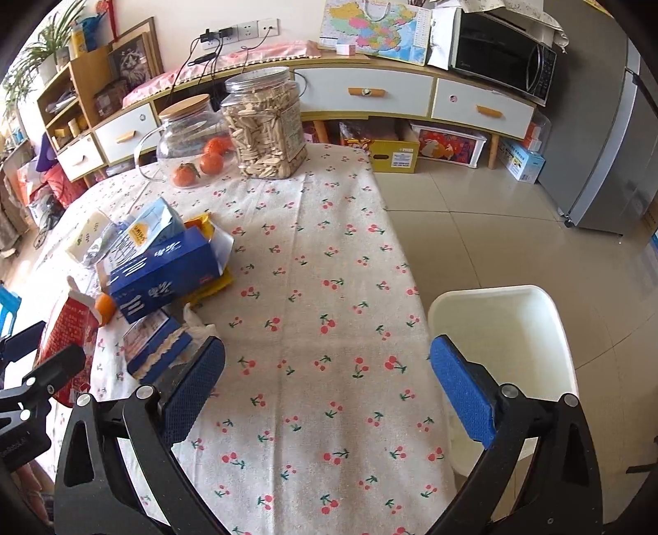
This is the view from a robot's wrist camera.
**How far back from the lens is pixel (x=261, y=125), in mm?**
roughly 284 mm

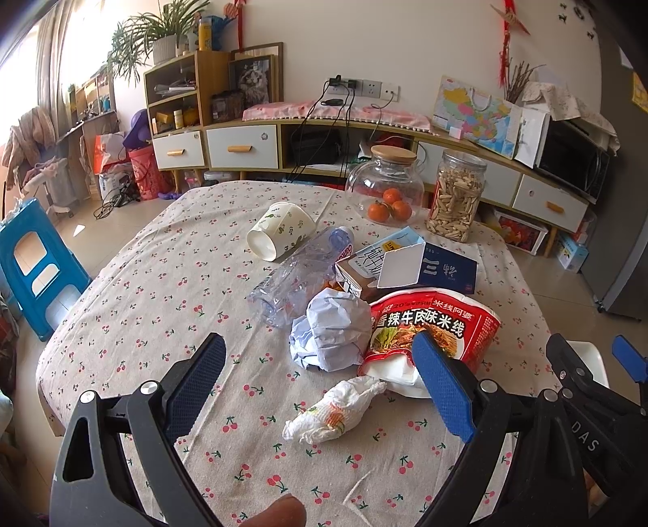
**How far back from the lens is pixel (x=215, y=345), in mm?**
roughly 99 mm

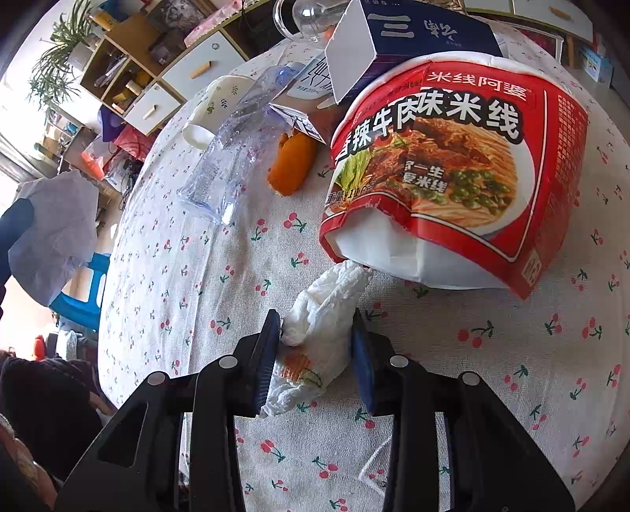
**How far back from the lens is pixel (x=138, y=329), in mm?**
roughly 213 mm

